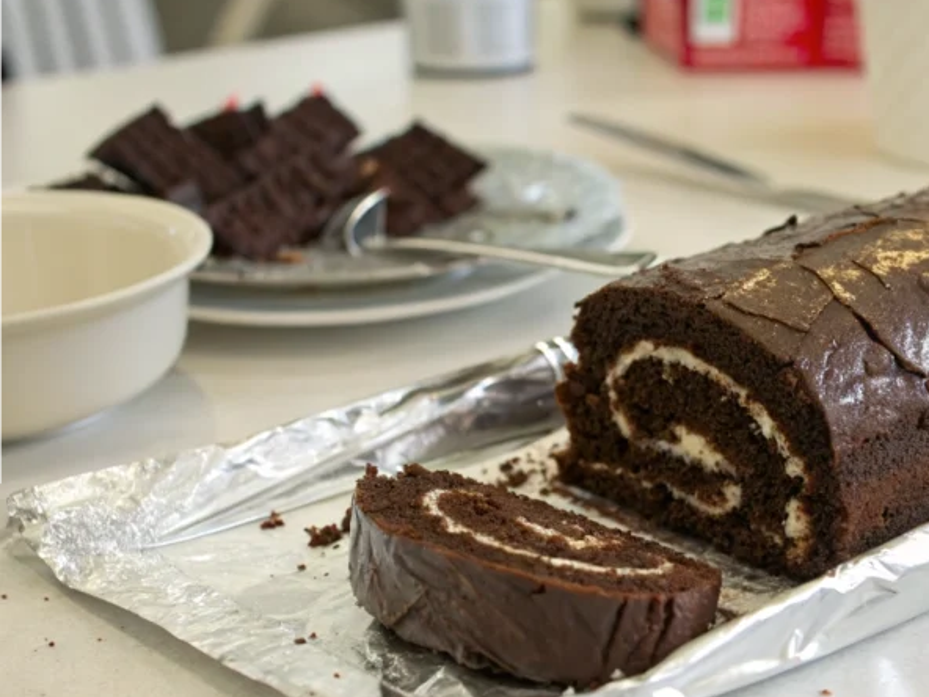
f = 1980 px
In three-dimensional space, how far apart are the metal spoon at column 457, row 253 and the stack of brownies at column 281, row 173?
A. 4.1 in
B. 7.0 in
A

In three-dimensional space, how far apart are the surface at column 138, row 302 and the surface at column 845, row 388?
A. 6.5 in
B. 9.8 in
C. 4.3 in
B

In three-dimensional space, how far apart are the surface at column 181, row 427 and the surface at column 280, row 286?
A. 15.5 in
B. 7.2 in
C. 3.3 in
C

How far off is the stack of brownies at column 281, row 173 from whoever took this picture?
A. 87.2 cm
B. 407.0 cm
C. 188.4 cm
A

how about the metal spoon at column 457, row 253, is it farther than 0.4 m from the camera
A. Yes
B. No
A

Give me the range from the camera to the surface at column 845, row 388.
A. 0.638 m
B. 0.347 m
A

